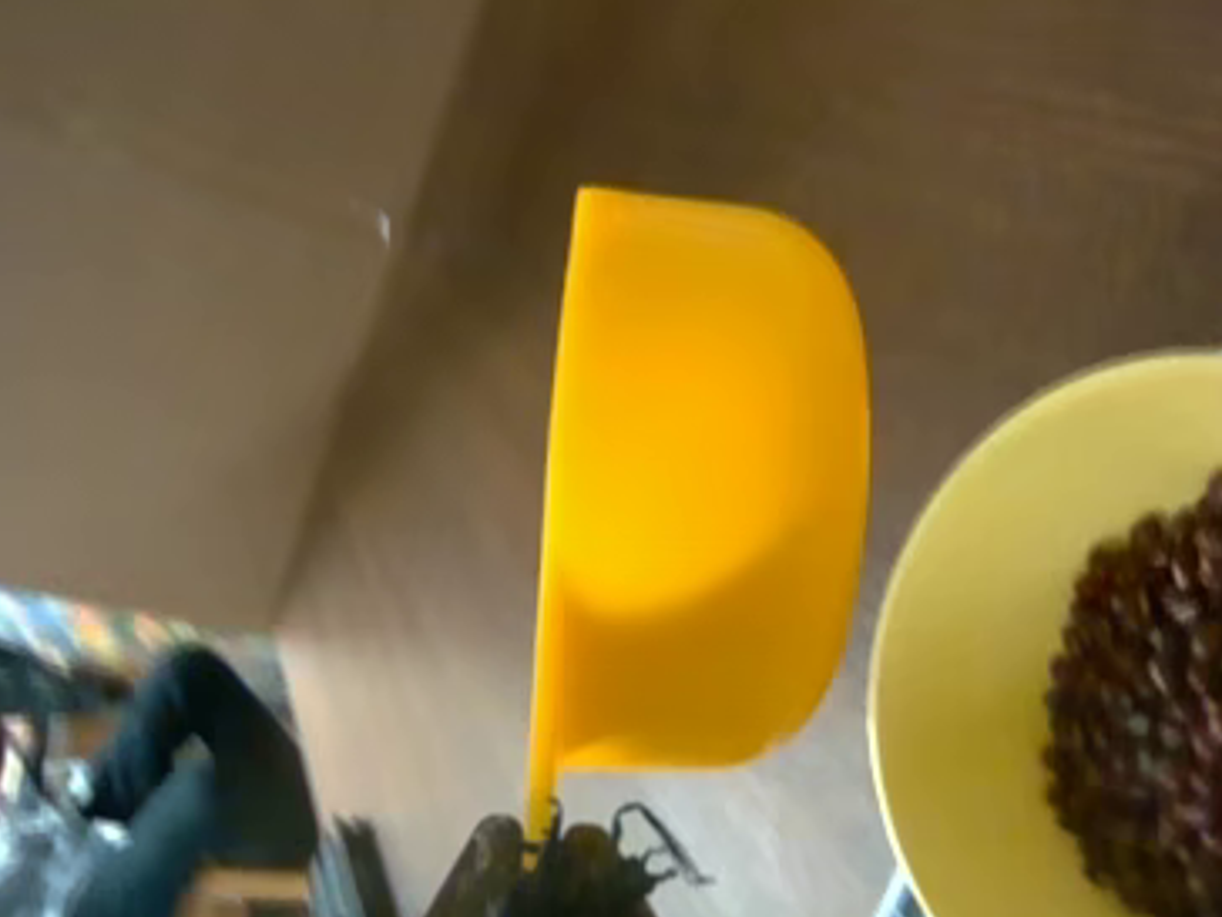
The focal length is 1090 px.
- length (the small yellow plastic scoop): 5.5cm.
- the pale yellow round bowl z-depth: 21.7cm.
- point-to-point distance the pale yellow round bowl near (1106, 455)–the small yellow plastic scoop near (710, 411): 15.4cm.
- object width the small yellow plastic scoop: 2.9cm.
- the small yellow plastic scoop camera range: 9.8cm.
